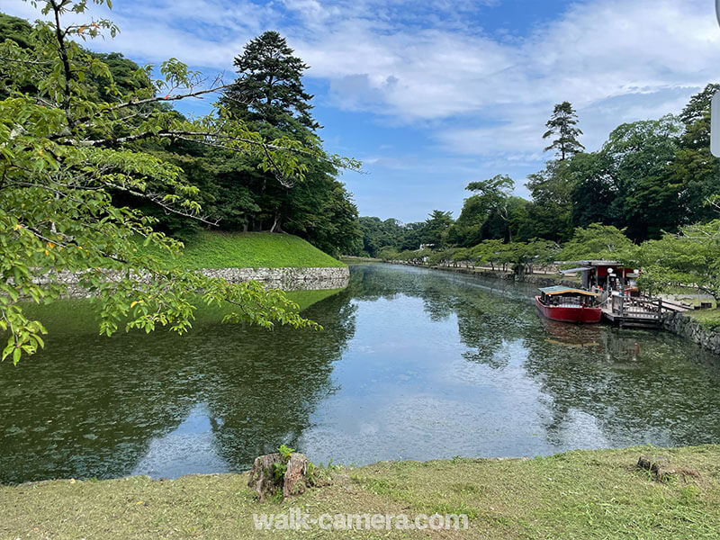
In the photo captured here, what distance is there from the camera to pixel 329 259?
1626 inches

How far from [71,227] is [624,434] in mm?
9286

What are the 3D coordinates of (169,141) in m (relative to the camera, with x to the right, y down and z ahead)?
(-2.09, -1.41, 4.65)

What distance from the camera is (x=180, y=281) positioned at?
165 inches

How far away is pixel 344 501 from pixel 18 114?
436 cm

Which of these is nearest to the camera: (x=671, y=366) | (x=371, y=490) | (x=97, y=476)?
(x=371, y=490)

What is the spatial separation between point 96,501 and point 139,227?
283 centimetres

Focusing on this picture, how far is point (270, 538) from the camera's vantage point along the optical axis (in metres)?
3.48

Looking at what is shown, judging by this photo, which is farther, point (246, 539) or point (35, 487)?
point (35, 487)

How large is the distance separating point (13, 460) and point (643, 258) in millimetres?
24348

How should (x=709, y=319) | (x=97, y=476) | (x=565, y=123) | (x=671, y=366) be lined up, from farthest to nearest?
(x=565, y=123) → (x=709, y=319) → (x=671, y=366) → (x=97, y=476)

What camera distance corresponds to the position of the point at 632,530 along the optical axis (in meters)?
3.60

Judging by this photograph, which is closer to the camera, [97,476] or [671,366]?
[97,476]

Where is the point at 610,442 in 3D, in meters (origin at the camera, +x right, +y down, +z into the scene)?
(4.49, 3.09, 7.57)

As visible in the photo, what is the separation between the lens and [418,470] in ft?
17.8

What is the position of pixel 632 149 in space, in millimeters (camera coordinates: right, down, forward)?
(28855, -12734, 44844)

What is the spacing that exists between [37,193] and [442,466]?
544 cm

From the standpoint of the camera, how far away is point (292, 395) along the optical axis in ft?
31.3

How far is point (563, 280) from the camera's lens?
4356 cm

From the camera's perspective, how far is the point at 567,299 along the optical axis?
2191 cm

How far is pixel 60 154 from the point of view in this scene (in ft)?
10.0

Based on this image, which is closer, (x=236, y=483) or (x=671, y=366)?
(x=236, y=483)

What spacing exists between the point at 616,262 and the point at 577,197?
83.0 ft
